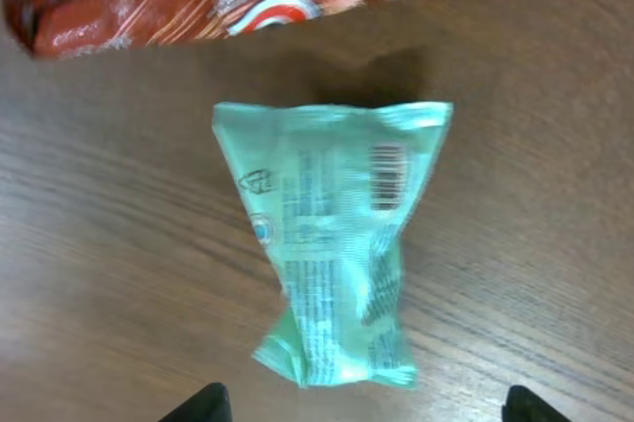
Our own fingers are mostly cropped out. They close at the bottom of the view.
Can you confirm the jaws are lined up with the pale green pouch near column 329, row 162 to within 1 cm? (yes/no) no
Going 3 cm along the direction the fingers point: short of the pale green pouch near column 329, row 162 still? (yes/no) yes
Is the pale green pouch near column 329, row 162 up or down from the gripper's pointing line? up
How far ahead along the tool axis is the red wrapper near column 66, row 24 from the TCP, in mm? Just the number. 98
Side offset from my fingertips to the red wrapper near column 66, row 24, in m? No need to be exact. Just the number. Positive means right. -0.10
